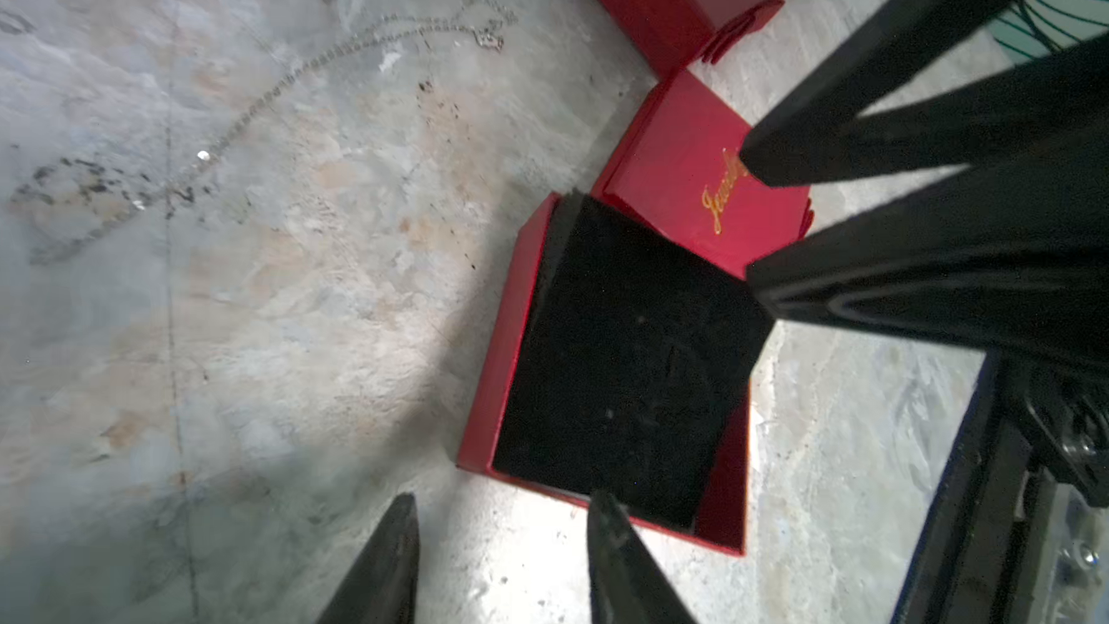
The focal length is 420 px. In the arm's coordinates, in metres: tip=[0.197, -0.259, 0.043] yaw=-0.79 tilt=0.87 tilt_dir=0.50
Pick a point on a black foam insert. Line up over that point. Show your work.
Black foam insert: pixel (649, 330)
Where the gripper would land: (463, 488)
Error right in the image ≈ 0.049 m
Error up in the image ≈ 0.042 m
Image right, in the arm's axes = (cos(yaw), sin(yaw)) = (cos(-0.79), sin(-0.79)) = (0.704, -0.710)
Image up, in the arm's axes = (-sin(yaw), cos(yaw)) = (0.710, 0.704)
Move = error right × image right + error up × image up = 0.049 × (0.704, -0.710) + 0.042 × (0.710, 0.704) = (0.064, -0.005) m
New position = tip + move = (0.197, -0.259) + (0.064, -0.005) = (0.261, -0.264) m
Distance to move = √(0.064² + (-0.005)²) = 0.064 m
Lined up before the move (within 0.02 m)? 0.064 ≥ 0.02, so no
